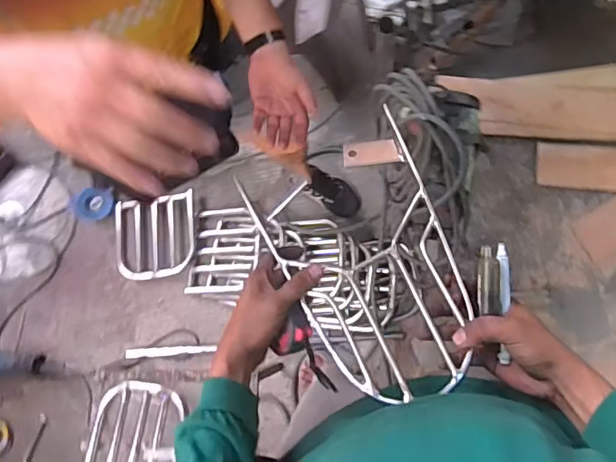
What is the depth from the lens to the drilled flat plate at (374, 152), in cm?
71.4
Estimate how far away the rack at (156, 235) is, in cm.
155.3
